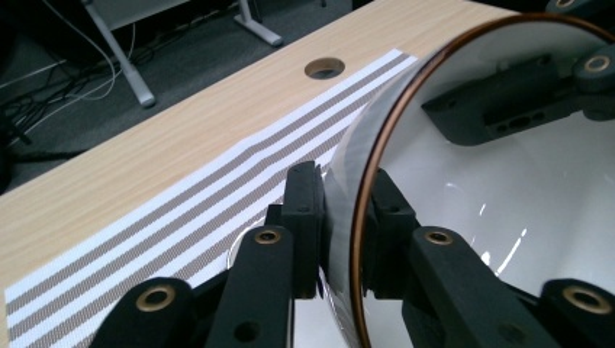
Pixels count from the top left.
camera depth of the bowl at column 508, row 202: 140 mm
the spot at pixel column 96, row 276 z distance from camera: 240 mm
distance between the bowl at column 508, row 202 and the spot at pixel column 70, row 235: 325 mm
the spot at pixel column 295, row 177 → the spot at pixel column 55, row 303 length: 244 mm
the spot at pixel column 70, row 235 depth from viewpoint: 270 mm
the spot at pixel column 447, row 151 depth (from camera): 138 mm
